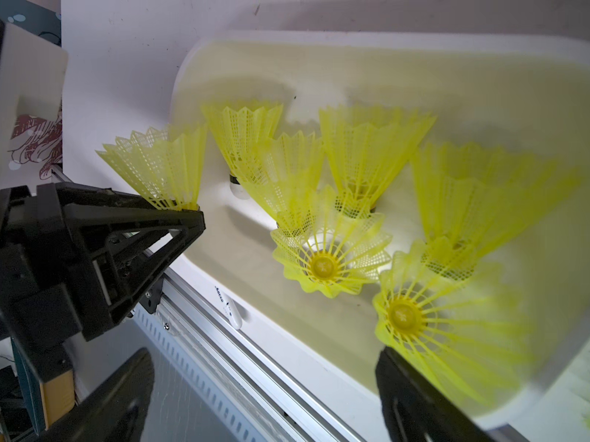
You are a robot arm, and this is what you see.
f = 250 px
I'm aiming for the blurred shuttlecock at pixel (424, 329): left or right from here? right
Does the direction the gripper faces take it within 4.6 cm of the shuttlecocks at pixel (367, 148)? no
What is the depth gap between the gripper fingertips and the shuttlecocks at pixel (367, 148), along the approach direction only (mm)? 89
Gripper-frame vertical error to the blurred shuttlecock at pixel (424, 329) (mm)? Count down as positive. 27
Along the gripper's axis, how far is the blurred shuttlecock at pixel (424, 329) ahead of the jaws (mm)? 38
